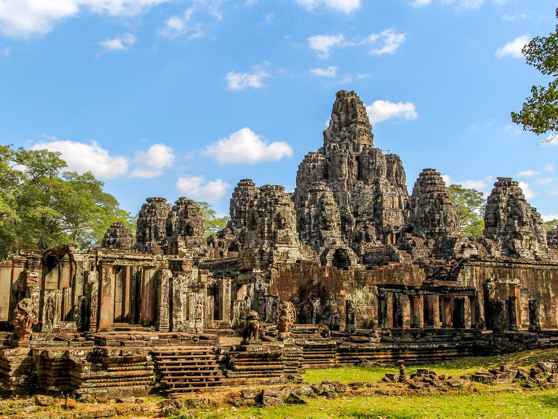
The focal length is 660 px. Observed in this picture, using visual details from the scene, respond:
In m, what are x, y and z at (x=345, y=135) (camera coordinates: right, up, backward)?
(7.20, 8.00, -71.27)

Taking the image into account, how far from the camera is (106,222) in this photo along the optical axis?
47.8 m

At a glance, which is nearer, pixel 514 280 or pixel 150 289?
pixel 150 289

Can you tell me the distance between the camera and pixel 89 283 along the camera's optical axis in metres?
18.9

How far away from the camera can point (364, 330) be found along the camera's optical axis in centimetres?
2512

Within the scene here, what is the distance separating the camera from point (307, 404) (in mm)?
12295

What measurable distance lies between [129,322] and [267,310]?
619 cm

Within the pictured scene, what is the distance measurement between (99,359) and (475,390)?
25.7 ft

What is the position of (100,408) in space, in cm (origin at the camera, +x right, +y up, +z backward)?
(-322, -360, -1196)

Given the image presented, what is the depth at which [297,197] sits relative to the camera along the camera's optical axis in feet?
209

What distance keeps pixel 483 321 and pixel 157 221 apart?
3511 cm

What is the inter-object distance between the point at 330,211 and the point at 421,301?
16.2 metres

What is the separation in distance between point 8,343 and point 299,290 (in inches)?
574

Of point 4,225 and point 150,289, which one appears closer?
point 150,289

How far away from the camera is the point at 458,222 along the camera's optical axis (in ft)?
149

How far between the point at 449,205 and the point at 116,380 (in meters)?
35.0

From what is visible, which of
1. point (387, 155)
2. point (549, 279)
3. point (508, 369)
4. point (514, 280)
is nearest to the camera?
point (508, 369)

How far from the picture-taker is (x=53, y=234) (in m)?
38.8

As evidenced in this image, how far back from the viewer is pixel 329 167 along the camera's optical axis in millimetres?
67551

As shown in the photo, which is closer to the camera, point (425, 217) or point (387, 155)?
point (425, 217)

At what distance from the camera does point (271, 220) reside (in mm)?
31822

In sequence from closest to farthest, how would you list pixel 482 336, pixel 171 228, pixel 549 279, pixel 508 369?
pixel 508 369 < pixel 482 336 < pixel 549 279 < pixel 171 228

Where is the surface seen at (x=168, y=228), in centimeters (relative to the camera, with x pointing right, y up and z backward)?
(-887, -156, -5325)
